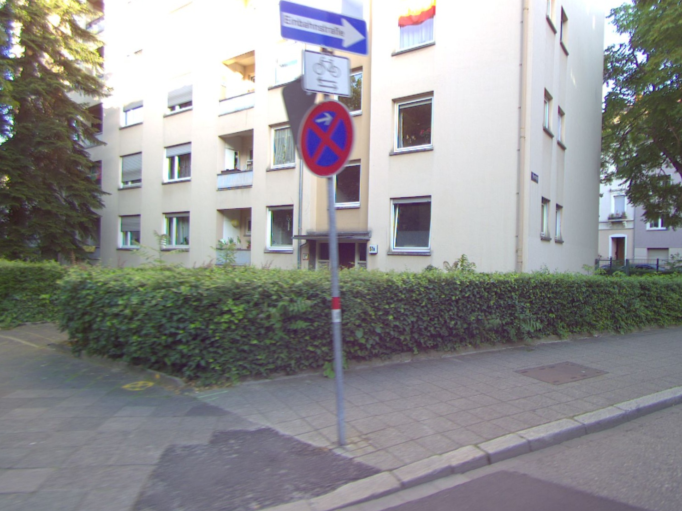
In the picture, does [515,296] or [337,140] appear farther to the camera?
[515,296]

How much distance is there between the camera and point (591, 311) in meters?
8.71

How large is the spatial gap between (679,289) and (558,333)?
470cm

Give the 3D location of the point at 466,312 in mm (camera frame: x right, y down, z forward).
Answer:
(1956, 849, 6953)

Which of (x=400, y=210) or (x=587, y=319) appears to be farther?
(x=400, y=210)

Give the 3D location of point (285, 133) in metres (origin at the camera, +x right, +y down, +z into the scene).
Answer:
(-0.45, -0.96, 3.77)

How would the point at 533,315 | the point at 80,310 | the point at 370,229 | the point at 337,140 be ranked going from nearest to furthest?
the point at 337,140
the point at 80,310
the point at 533,315
the point at 370,229

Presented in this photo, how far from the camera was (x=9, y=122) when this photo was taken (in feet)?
67.3

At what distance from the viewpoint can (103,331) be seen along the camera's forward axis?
232 inches

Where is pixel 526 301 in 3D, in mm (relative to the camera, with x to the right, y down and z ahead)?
(3250, 770, 7724)

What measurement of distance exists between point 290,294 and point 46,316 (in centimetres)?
644

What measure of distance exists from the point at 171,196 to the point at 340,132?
58.8 feet

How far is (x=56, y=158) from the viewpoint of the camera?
1902cm

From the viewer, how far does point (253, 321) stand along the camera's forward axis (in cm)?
527

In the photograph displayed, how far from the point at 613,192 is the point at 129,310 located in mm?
42062

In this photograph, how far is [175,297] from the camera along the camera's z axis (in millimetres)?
4966

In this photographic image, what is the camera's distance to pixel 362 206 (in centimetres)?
1398

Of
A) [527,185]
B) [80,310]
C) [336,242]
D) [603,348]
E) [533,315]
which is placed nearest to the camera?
[80,310]

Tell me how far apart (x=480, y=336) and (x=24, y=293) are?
8.46 m

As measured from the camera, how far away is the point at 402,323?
632 centimetres

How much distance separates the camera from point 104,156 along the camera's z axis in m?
23.5

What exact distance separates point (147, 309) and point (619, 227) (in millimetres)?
41359

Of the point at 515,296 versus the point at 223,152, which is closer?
the point at 515,296
